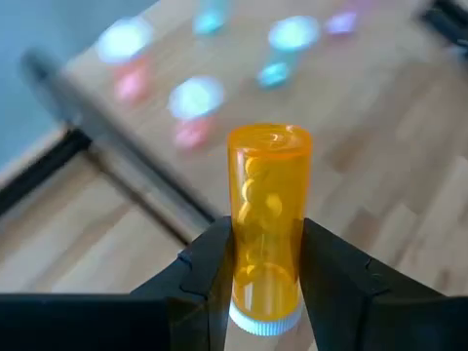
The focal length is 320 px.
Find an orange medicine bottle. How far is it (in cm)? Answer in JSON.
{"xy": [268, 204], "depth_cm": 8.6}
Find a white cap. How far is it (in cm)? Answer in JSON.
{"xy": [265, 328], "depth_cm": 9.7}
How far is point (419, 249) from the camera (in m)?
0.435
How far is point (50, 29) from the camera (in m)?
1.361
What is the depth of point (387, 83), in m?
0.519
